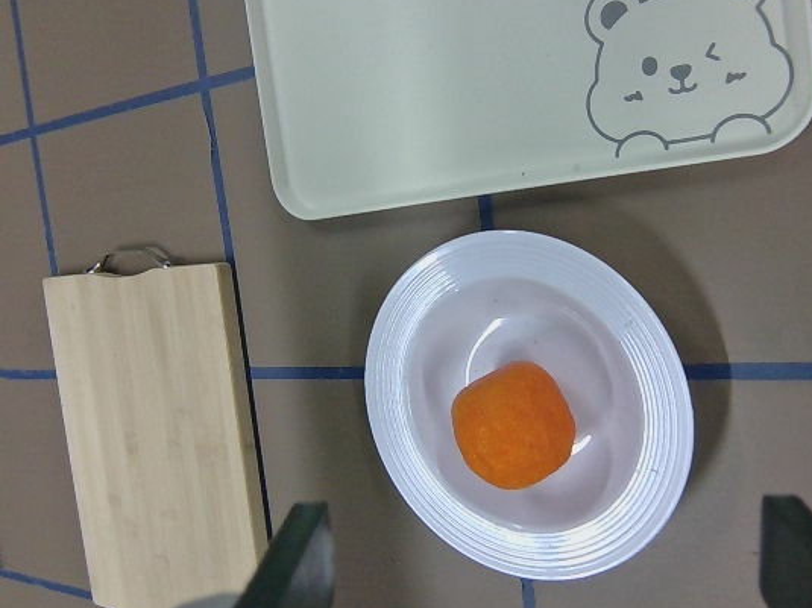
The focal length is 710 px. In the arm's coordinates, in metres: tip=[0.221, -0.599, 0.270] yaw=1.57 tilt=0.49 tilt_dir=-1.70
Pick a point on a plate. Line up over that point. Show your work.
Plate: pixel (497, 297)
Going straight down, the gripper lands at: (740, 335)
Error right in the picture ≈ -0.146 m
Error up in the picture ≈ 0.020 m
Picture right, in the arm's axes = (cos(yaw), sin(yaw)) = (cos(1.57), sin(1.57)) = (0.001, 1.000)
Picture up, in the arm's axes = (-sin(yaw), cos(yaw)) = (-1.000, 0.001)
Move = error right * picture right + error up * picture up = -0.146 * (0.001, 1.000) + 0.020 * (-1.000, 0.001) = (-0.020, -0.146) m
Goal = tip + move = (0.221, -0.599) + (-0.020, -0.146) = (0.201, -0.745) m
Length of the move = sqrt((-0.020)^2 + (-0.146)^2) = 0.147 m
Lined up already (within 0.02 m)? 0.147 >= 0.02, so no
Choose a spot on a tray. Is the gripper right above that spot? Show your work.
Tray: pixel (453, 47)
Going straight down, the gripper lands at: (740, 335)
Error right in the picture ≈ -0.178 m
Error up in the picture ≈ 0.185 m
Picture right, in the arm's axes = (cos(yaw), sin(yaw)) = (cos(1.57), sin(1.57)) = (0.001, 1.000)
Picture up, in the arm's axes = (-sin(yaw), cos(yaw)) = (-1.000, 0.001)
Move = error right * picture right + error up * picture up = -0.178 * (0.001, 1.000) + 0.185 * (-1.000, 0.001) = (-0.185, -0.178) m
Goal = tip + move = (0.221, -0.599) + (-0.185, -0.178) = (0.036, -0.777) m
Length of the move = sqrt((-0.185)^2 + (-0.178)^2) = 0.257 m
Lined up (within 0.02 m)? 0.257 >= 0.02, so no
